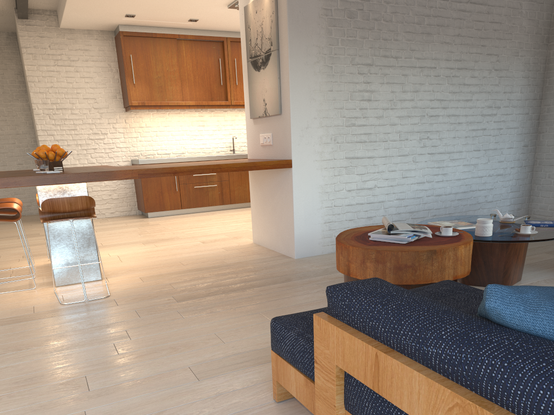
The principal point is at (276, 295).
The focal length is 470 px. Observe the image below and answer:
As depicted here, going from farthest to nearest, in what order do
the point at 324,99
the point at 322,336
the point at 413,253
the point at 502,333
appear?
the point at 324,99
the point at 413,253
the point at 322,336
the point at 502,333

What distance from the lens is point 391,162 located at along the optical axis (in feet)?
15.5

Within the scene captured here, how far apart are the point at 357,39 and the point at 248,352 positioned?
127 inches

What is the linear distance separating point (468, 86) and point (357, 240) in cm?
305

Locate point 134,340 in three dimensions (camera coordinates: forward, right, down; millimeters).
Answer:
(2756, -833, 265)

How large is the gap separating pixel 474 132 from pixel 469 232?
2.42 metres

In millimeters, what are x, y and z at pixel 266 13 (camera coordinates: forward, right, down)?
(4138, -93, -2478)

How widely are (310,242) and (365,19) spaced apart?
204cm

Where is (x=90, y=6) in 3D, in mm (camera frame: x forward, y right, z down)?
(5944, -2349, -3648)

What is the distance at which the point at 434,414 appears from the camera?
108cm

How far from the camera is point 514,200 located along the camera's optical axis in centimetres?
570

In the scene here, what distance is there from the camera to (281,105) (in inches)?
167

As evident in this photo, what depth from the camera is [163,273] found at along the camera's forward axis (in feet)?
13.8

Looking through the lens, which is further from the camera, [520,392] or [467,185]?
[467,185]

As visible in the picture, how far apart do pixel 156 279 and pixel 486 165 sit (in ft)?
12.7

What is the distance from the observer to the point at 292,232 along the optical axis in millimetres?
4474

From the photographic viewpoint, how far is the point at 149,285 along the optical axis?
12.7 ft

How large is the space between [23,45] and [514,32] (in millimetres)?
6462

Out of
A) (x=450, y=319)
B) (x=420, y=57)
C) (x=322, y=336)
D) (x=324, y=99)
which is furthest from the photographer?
(x=420, y=57)

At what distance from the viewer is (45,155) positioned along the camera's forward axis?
3.97 meters

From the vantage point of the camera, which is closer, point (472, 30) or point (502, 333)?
point (502, 333)

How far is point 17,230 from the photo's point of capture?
23.0ft
